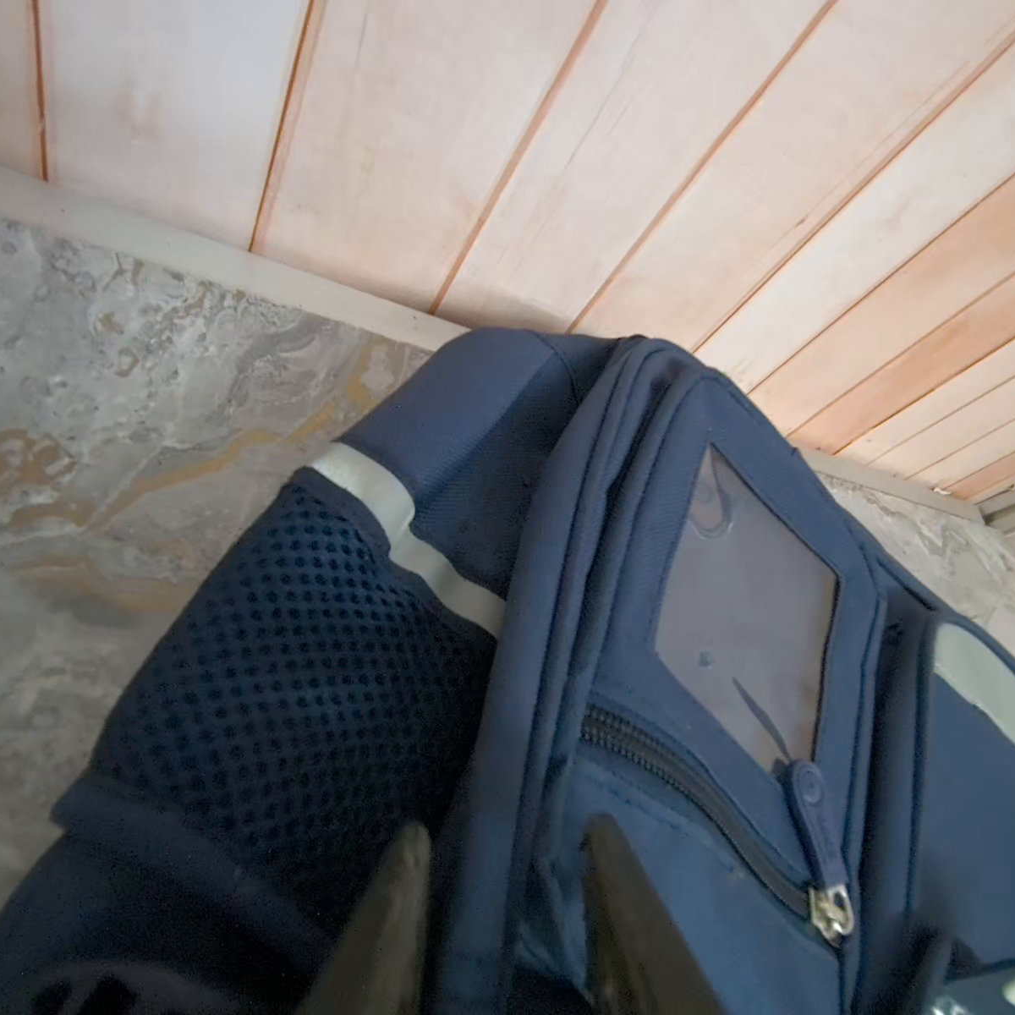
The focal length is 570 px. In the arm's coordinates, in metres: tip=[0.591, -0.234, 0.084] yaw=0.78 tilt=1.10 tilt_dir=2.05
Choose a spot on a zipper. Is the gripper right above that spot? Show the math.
Zipper: at (611, 731)
Spot straight below the gripper: (503, 850)
Offset right in the image ≈ 0.035 m
Offset up in the image ≈ 0.024 m
Image right, in the arm's axes = (cos(yaw), sin(yaw)) = (cos(0.78), sin(0.78)) = (0.711, 0.703)
Image up, in the arm's axes = (-sin(yaw), cos(yaw)) = (-0.703, 0.711)
Move = offset right × image right + offset up × image up = 0.035 × (0.711, 0.703) + 0.024 × (-0.703, 0.711) = (0.008, 0.042) m
Goal = tip + move = (0.591, -0.234) + (0.008, 0.042) = (0.599, -0.192) m
Distance to move = √(0.008² + 0.042²) = 0.043 m
Lined up (within 0.02 m)? 0.043 ≥ 0.02, so no
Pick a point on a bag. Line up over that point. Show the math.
Bag: at (560, 607)
Spot straight below the gripper: (503, 850)
Offset right in the image ≈ 0.013 m
Offset up in the image ≈ 0.042 m
Image right, in the arm's axes = (cos(yaw), sin(yaw)) = (cos(0.78), sin(0.78)) = (0.711, 0.703)
Image up, in the arm's axes = (-sin(yaw), cos(yaw)) = (-0.703, 0.711)
Move = offset right × image right + offset up × image up = 0.013 × (0.711, 0.703) + 0.042 × (-0.703, 0.711) = (-0.020, 0.039) m
Goal = tip + move = (0.591, -0.234) + (-0.020, 0.039) = (0.571, -0.195) m
Distance to move = √((-0.020)² + 0.039²) = 0.044 m
Lined up to begin with (within 0.02 m)? 0.044 ≥ 0.02, so no
